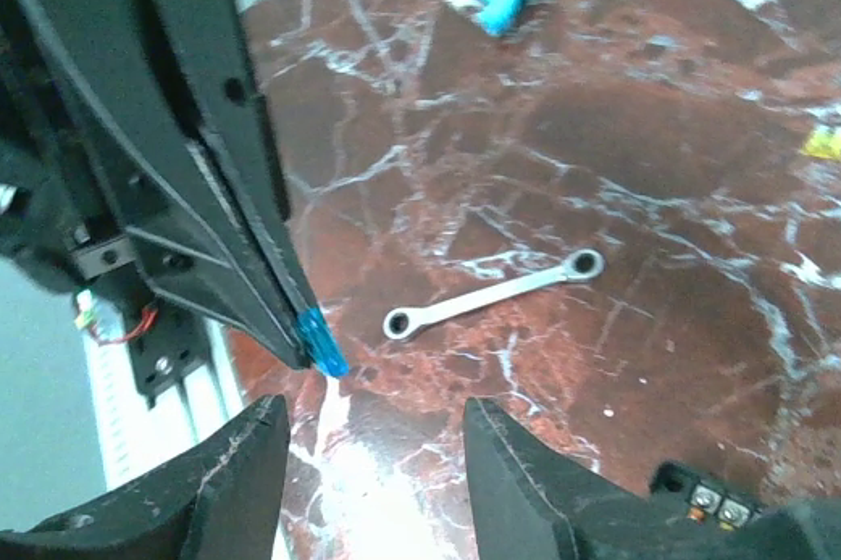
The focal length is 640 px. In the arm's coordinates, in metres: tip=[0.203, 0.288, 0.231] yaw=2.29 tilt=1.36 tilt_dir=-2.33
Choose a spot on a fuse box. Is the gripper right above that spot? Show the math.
Fuse box: pixel (714, 502)
Going straight down, the gripper lands at: (546, 533)
Error right in the picture ~ 0.080 m
Error up in the picture ~ 0.005 m
Picture right, in the arm's axes = (cos(yaw), sin(yaw)) = (cos(2.29), sin(2.29)) = (-0.659, 0.752)
Picture up, in the arm's axes = (-sin(yaw), cos(yaw)) = (-0.752, -0.659)
Move = error right * picture right + error up * picture up = 0.080 * (-0.659, 0.752) + 0.005 * (-0.752, -0.659) = (-0.056, 0.057) m
New position = tip + move = (0.203, 0.288) + (-0.056, 0.057) = (0.147, 0.345) m
Distance to move = sqrt((-0.056)**2 + 0.057**2) = 0.080 m
Lined up (within 0.02 m)? 0.080 >= 0.02, so no
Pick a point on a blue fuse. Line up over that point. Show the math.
Blue fuse: pixel (322, 341)
Going straight down, the gripper lands at: (546, 533)
Error right in the picture ~ -0.014 m
Error up in the picture ~ 0.022 m
Picture right, in the arm's axes = (cos(yaw), sin(yaw)) = (cos(2.29), sin(2.29)) = (-0.659, 0.752)
Picture up, in the arm's axes = (-sin(yaw), cos(yaw)) = (-0.752, -0.659)
Move = error right * picture right + error up * picture up = -0.014 * (-0.659, 0.752) + 0.022 * (-0.752, -0.659) = (-0.007, -0.025) m
New position = tip + move = (0.203, 0.288) + (-0.007, -0.025) = (0.196, 0.263) m
Distance to move = sqrt((-0.007)**2 + (-0.025)**2) = 0.026 m
Lined up before the move (within 0.02 m)? 0.026 >= 0.02, so no
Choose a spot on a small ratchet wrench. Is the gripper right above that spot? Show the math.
Small ratchet wrench: pixel (491, 297)
Going straight down, the gripper lands at: (546, 533)
Error right in the picture ~ -0.015 m
Error up in the picture ~ 0.138 m
Picture right, in the arm's axes = (cos(yaw), sin(yaw)) = (cos(2.29), sin(2.29)) = (-0.659, 0.752)
Picture up, in the arm's axes = (-sin(yaw), cos(yaw)) = (-0.752, -0.659)
Move = error right * picture right + error up * picture up = -0.015 * (-0.659, 0.752) + 0.138 * (-0.752, -0.659) = (-0.094, -0.102) m
New position = tip + move = (0.203, 0.288) + (-0.094, -0.102) = (0.109, 0.186) m
Distance to move = sqrt((-0.094)**2 + (-0.102)**2) = 0.139 m
Lined up (within 0.02 m)? 0.139 >= 0.02, so no
